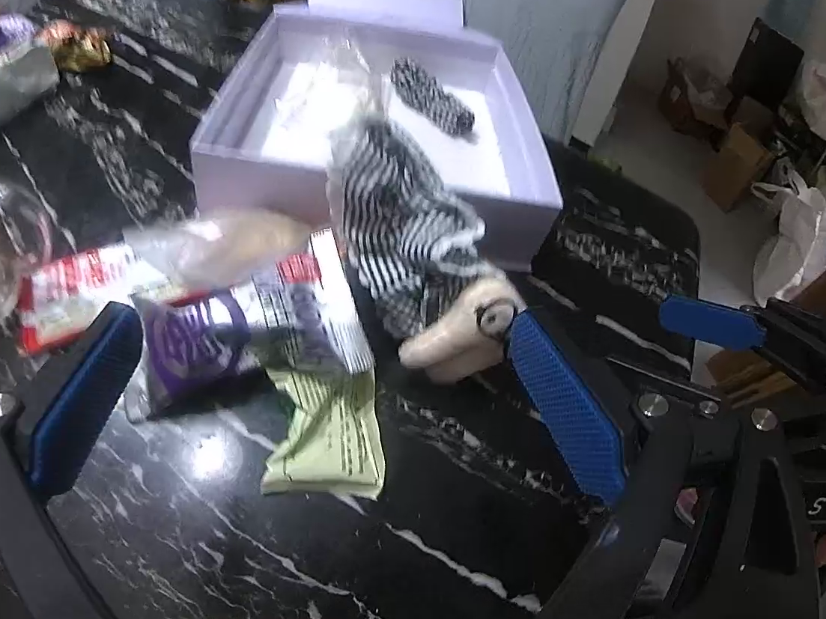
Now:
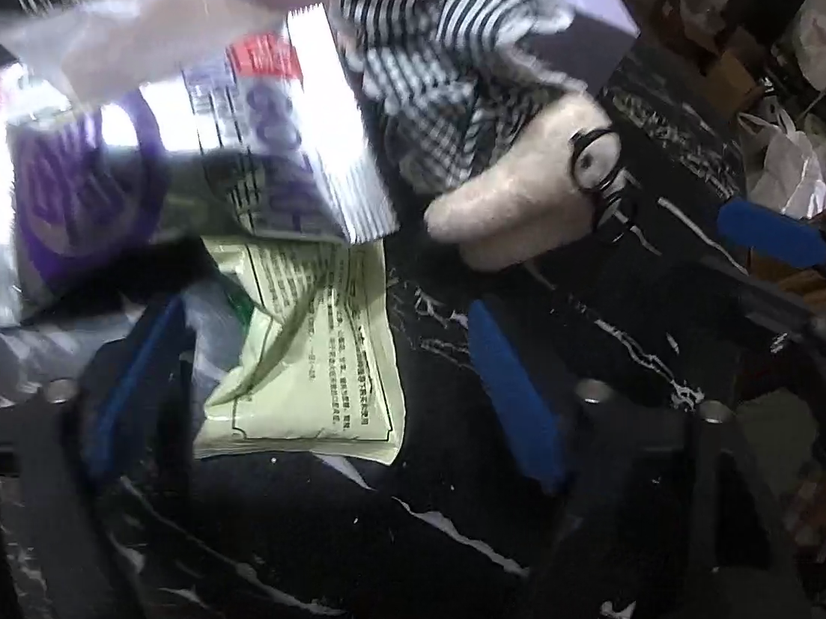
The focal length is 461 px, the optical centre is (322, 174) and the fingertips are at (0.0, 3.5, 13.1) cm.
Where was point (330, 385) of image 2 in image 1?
[341, 451]
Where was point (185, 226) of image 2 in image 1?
[256, 362]
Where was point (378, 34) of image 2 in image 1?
[365, 247]
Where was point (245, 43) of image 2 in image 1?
[287, 260]
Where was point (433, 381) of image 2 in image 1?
[406, 450]
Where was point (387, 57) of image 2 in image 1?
[371, 260]
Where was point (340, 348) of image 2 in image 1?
[347, 430]
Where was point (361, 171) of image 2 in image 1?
[355, 334]
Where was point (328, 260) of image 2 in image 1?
[340, 380]
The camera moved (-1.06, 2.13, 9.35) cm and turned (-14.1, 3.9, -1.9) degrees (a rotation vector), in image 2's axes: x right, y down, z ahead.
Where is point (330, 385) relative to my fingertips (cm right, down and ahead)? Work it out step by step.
In image 1: (341, 451)
Lens distortion: too large to triangulate
Depth by eye ~ 11.4 cm
Right of the camera ~ 0.2 cm
Down from the camera ~ 5.6 cm
From the fingertips = (right, down, depth) - fingertips = (0.2, 5.6, 11.4) - (0.0, 3.5, 13.1) = (0.2, 2.1, -1.7) cm
Between the fingers? maybe
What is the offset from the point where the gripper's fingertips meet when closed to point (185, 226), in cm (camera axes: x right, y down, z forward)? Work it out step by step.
In image 1: (256, 362)
Lens distortion: small
Corrected for the turn = (256, 362) rotated by (14.1, -3.9, 1.9) degrees = (225, 238)
Shift in x = 225 - 185 = 40 px
Pixels from centre = 225 - 322 = -97 px
Depth = (focal length * move right - pixels from centre * move ahead) / shift = (461 * (-1.06) - (-97) * 9.35) / 40 = (-488.66 - (-906.95)) / 40 = 418.29 / 40 = 10.5 cm
Right of the camera = (x - centre x) * depth / focal length = (185 - 322) * 10.5 / 461 = -3.1 cm
Down from the camera = (y - centre y) * depth / focal length = (226 - 174) * 10.5 / 461 = 1.2 cm
From the fingertips = (right, down, depth) - fingertips = (-3.1, 1.2, 10.5) - (0.0, 3.5, 13.1) = (-3.1, -2.3, -2.6) cm
Between the fingers? no
